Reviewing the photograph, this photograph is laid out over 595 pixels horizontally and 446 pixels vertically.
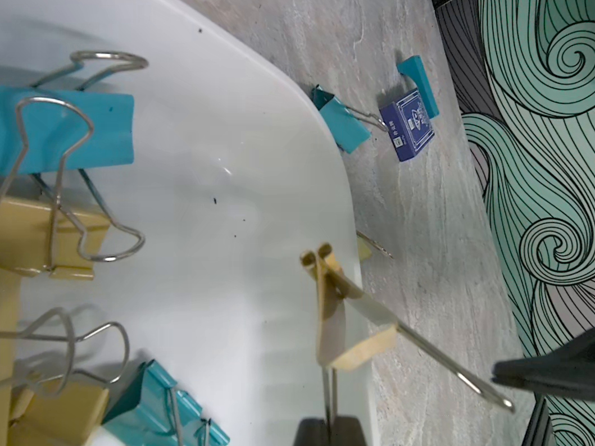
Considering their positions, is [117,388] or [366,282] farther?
[366,282]

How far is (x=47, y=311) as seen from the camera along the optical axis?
13.6cm

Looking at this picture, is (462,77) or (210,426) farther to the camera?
(462,77)

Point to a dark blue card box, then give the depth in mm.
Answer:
(408, 123), 399 mm

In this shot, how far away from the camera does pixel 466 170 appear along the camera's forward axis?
0.599m

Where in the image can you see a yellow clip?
[336,330]

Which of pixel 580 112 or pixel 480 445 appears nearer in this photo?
pixel 480 445

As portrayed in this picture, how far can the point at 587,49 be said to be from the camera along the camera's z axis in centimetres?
58.1

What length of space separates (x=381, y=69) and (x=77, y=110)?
371 mm

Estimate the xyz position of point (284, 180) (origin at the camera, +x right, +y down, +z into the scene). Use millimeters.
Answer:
(-6, -21, 198)

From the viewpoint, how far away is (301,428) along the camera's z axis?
0.092 metres

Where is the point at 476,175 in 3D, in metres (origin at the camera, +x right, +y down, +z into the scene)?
(0.315, -0.078, 0.637)

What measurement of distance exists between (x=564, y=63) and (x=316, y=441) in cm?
74.8

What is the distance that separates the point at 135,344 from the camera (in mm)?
159

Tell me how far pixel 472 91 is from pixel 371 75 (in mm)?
391

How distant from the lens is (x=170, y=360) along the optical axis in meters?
0.168

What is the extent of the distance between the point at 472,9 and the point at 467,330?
0.557 meters

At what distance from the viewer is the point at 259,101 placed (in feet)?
0.589

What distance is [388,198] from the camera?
0.370m
